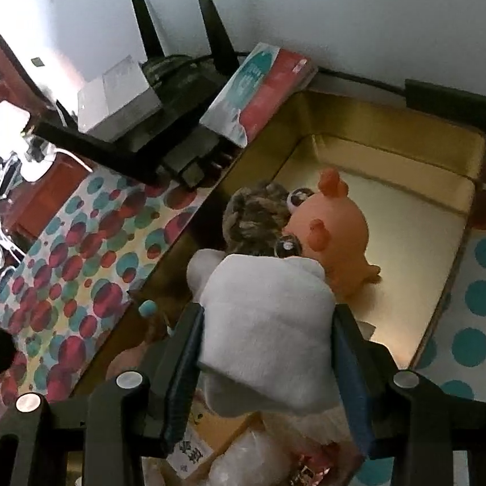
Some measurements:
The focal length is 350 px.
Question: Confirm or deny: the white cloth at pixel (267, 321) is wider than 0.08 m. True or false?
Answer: false

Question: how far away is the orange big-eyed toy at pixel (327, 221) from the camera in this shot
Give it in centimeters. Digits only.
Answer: 16.2

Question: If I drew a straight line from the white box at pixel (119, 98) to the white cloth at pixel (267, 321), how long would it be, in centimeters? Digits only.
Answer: 30.7

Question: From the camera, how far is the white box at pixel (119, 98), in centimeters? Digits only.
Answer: 32.1

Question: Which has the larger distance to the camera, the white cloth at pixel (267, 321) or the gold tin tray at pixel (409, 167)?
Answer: gold tin tray

